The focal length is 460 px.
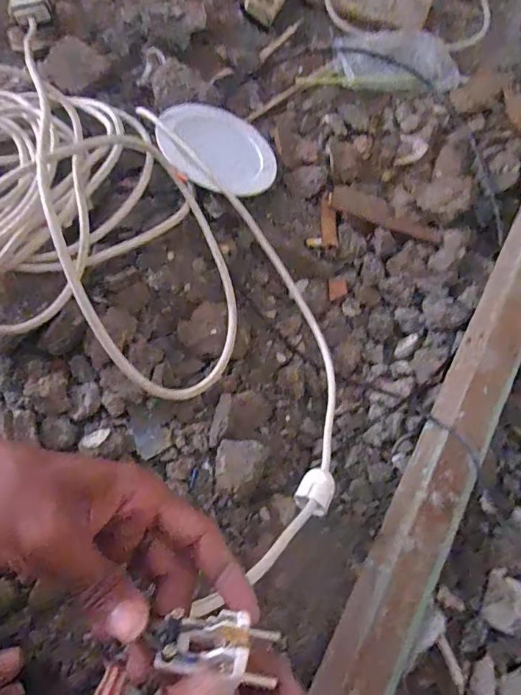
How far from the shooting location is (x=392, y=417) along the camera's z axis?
0.577 meters

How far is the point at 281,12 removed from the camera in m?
0.832

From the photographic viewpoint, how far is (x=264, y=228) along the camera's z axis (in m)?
0.670

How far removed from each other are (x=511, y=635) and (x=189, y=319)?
0.502m

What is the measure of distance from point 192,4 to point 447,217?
2.026ft

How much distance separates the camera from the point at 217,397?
577 mm

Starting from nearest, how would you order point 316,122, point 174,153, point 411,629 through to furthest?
point 411,629
point 174,153
point 316,122

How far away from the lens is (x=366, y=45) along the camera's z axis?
832mm

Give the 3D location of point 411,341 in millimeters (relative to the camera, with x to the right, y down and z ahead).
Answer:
(208, -9, 637)

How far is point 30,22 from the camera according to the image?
731mm

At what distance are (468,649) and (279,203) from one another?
0.601 meters

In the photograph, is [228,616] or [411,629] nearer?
[228,616]

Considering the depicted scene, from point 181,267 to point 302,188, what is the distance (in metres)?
0.230

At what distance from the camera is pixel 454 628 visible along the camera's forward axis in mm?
500

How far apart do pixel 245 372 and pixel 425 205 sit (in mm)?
384

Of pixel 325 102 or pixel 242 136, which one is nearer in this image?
pixel 242 136

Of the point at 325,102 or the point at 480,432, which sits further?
the point at 325,102

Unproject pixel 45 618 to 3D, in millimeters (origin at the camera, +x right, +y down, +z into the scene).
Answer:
(-216, 273, 463)

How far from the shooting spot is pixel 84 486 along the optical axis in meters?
0.229

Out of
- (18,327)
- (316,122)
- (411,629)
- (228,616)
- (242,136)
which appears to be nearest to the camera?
(228,616)

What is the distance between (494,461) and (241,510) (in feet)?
1.067

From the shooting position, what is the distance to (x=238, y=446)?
1.735ft

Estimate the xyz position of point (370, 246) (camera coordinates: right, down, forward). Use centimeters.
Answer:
(16.4, -15.0, 68.4)
